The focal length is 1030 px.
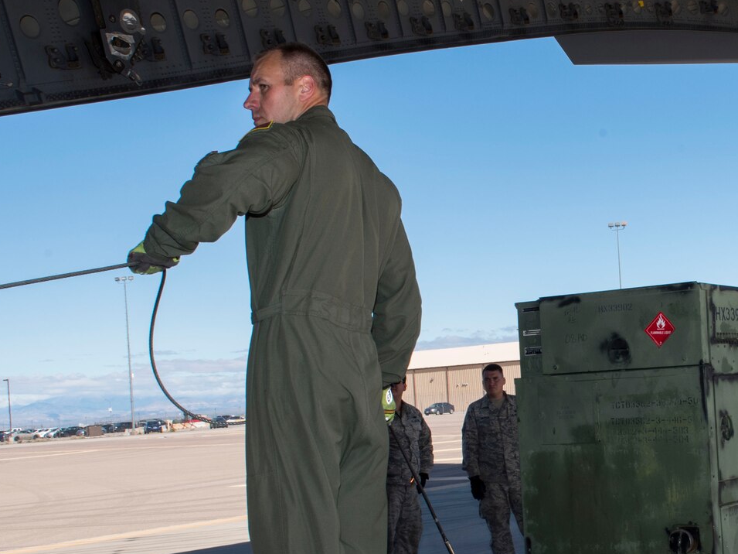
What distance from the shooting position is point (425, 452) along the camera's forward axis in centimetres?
1003

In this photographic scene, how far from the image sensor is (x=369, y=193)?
356cm

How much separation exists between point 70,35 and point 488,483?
527 cm

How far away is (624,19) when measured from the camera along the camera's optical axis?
33.1 feet

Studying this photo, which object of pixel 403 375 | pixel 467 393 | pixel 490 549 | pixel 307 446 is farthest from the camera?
pixel 467 393

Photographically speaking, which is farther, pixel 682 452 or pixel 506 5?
pixel 506 5

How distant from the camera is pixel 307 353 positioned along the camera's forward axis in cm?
317

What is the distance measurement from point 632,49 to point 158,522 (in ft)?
36.0

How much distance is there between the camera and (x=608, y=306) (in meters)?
4.71

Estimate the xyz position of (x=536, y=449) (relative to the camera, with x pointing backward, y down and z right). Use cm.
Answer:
(-500, 85, 82)

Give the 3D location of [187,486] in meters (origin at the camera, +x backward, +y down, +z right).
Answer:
(-24.14, 4.79, -4.09)

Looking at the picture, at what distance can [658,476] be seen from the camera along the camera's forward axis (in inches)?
177

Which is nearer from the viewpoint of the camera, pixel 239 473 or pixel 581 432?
pixel 581 432

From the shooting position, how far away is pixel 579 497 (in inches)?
190

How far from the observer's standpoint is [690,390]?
4390 mm

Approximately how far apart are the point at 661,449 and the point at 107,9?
437 centimetres

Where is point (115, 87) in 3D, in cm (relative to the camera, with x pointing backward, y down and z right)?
(-689, -116, -155)

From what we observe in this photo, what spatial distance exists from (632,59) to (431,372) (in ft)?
198

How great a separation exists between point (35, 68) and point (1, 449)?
2612 inches

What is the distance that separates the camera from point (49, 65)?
6.59 m

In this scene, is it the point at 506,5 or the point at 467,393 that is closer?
the point at 506,5

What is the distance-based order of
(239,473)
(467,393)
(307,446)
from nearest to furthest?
(307,446) → (239,473) → (467,393)

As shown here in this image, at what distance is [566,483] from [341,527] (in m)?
1.94
